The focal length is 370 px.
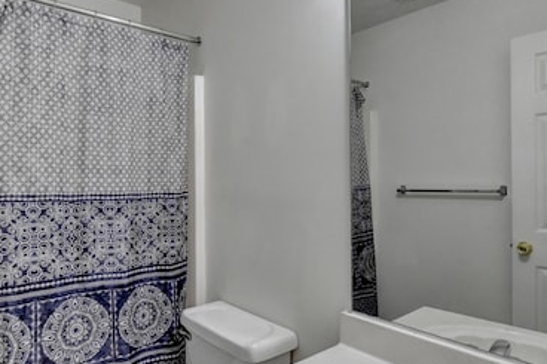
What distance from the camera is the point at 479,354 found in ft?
3.02

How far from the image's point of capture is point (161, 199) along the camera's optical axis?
64.5 inches

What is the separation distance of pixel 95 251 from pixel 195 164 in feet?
1.89

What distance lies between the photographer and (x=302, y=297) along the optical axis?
129cm

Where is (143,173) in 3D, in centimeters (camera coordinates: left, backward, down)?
(58, -159, -4)

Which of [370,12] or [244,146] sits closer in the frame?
[370,12]

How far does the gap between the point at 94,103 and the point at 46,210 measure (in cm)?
47

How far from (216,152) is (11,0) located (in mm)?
974

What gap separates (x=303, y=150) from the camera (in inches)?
50.3

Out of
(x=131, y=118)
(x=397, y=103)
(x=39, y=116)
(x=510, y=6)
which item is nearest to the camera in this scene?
(x=510, y=6)

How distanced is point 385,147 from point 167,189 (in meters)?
0.97

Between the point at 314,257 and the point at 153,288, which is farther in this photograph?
the point at 153,288

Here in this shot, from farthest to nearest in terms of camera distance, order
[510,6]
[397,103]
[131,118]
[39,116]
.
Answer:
1. [131,118]
2. [39,116]
3. [397,103]
4. [510,6]

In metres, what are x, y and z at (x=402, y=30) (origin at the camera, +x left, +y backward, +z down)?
(-0.35, -1.10, -0.43)

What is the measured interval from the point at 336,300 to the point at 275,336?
9.8 inches

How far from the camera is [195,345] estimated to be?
144 cm

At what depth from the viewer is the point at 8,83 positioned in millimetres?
1261

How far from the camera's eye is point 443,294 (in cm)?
104

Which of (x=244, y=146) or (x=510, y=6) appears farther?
(x=244, y=146)

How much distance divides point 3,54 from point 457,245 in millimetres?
1605

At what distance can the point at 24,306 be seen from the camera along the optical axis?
1287 mm

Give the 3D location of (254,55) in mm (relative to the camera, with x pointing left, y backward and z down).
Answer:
(83, -1439, -488)

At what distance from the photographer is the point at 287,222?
134cm
